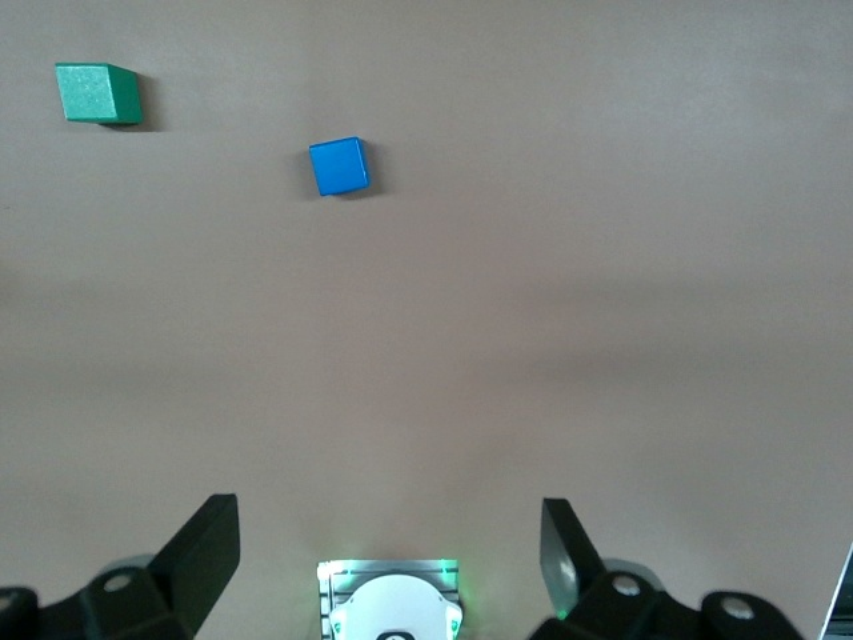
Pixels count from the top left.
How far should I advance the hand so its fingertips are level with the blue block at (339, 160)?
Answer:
That'd be 14.6 in.
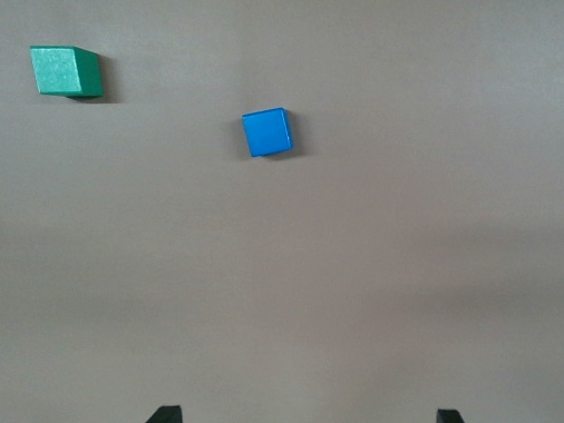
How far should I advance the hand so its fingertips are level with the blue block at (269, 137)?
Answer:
That'd be 14.7 in.
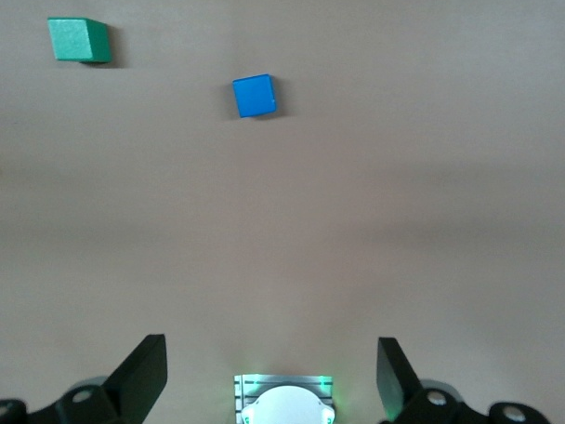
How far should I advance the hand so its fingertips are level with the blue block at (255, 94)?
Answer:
That'd be 13.4 in.
